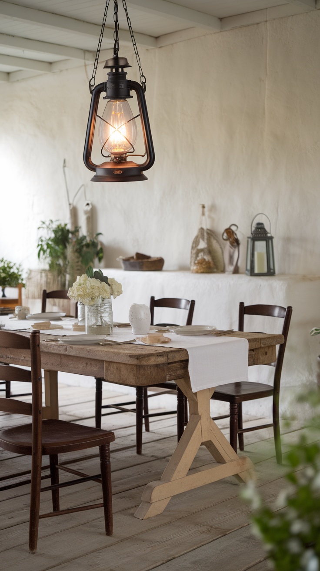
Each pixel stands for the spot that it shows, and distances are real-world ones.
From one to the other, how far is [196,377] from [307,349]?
6.18ft

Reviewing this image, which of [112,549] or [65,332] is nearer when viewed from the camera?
[112,549]

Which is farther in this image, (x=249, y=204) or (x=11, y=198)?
(x=11, y=198)

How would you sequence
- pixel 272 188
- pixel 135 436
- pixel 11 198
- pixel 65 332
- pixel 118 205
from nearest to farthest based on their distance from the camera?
pixel 65 332 → pixel 135 436 → pixel 272 188 → pixel 118 205 → pixel 11 198

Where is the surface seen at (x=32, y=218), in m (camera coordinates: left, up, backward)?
(1.39, 0.73, -6.86)

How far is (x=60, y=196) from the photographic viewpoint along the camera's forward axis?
6.54 m

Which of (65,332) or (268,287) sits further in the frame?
(268,287)

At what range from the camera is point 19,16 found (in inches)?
187

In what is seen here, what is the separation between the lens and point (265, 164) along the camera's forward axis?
16.1 ft

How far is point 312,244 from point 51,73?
348cm

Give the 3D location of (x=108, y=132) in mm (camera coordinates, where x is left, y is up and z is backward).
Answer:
(234, 697, -2855)

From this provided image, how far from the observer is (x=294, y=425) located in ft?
13.9

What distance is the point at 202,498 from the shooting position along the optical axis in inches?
118

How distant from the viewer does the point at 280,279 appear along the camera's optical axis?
176 inches

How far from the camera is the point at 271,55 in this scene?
479 cm

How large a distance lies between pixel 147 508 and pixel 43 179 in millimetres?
4629

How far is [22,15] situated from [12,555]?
3912 millimetres

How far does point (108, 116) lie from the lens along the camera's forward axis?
285cm

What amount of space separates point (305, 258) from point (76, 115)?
288 centimetres

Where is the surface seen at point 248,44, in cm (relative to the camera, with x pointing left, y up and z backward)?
(-69, 189, -493)

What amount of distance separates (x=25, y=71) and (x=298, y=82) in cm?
332

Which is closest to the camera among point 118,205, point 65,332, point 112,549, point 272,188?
point 112,549

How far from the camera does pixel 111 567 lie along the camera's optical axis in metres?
2.29
